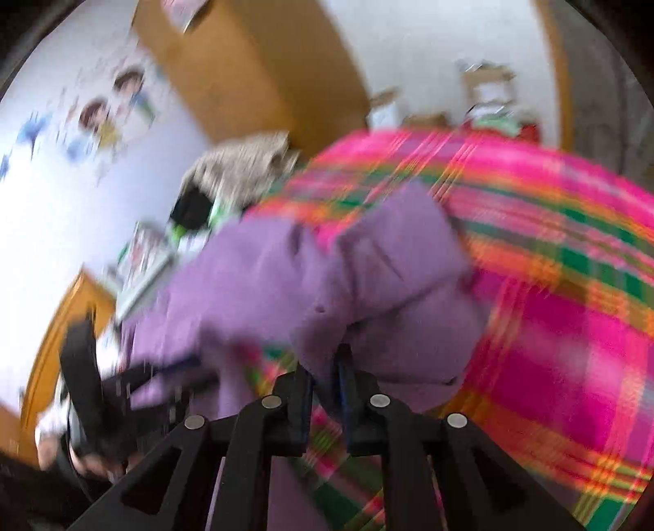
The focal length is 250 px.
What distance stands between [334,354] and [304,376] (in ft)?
0.069

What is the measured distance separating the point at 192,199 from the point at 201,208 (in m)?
0.056

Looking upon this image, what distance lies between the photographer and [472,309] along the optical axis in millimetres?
165

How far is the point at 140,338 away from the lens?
0.338m

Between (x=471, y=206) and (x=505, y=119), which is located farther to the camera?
(x=505, y=119)

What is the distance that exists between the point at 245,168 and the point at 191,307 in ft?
2.179

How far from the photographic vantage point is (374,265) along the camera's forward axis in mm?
191

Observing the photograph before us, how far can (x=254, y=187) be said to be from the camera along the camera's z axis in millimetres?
828

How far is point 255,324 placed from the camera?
0.236m

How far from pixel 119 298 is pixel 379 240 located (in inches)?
52.75

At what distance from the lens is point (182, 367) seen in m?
0.234

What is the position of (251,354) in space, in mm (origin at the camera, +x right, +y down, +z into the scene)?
(-72, 67, 235)

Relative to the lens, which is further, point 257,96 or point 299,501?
point 257,96

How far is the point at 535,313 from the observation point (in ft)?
0.460

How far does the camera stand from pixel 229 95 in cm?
82.5

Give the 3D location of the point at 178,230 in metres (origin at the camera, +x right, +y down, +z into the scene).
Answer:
(-0.617, -0.240, 0.912)

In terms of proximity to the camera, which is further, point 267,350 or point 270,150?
point 270,150

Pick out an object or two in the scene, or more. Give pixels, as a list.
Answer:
- bedspread (572,327)
